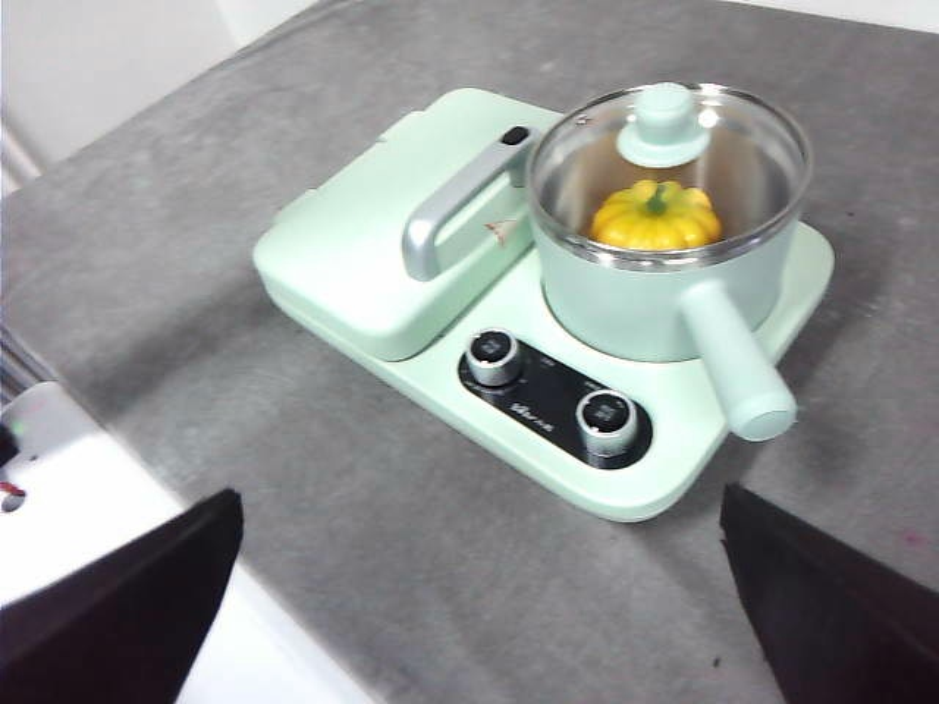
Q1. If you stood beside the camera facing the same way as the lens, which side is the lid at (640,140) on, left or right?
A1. Right

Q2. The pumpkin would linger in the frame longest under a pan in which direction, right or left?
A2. Right

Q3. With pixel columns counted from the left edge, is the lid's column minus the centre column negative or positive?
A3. Positive

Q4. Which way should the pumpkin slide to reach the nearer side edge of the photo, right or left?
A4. Right

